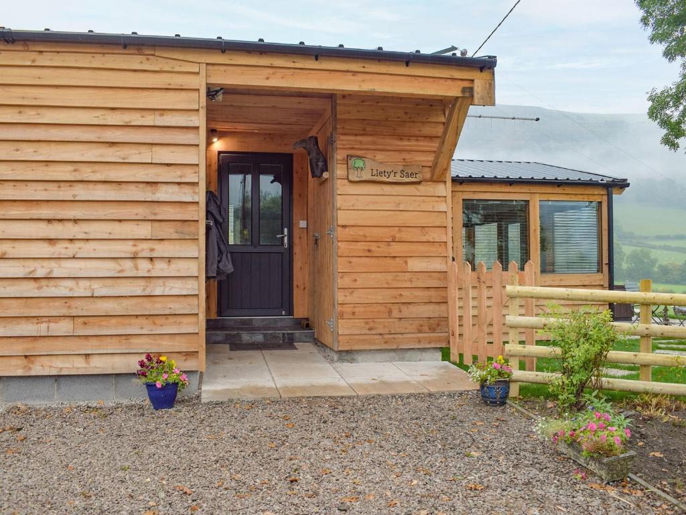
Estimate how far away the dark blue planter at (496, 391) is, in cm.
496.5
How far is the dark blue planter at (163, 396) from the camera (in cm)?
495.3
